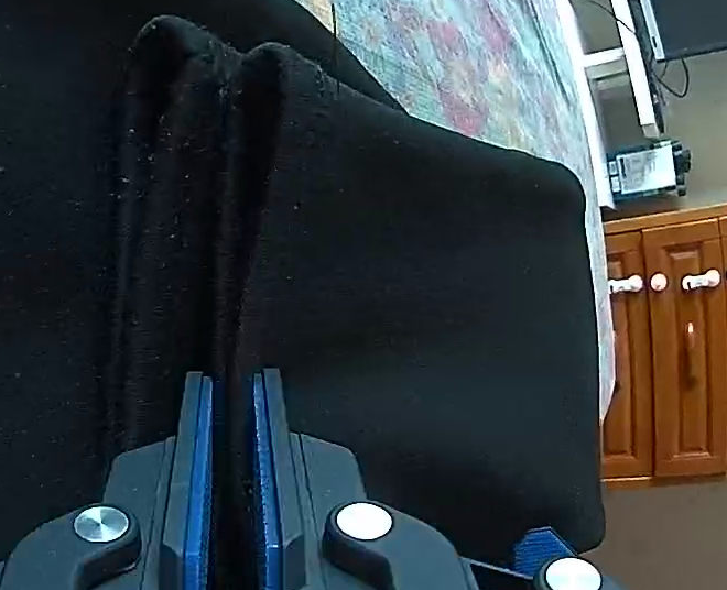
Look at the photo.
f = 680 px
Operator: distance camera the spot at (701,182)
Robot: About 170.3 cm.
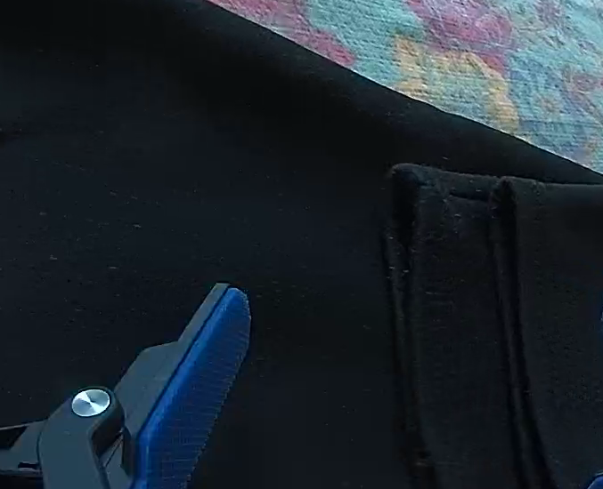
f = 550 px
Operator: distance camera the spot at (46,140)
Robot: About 12.5 cm.
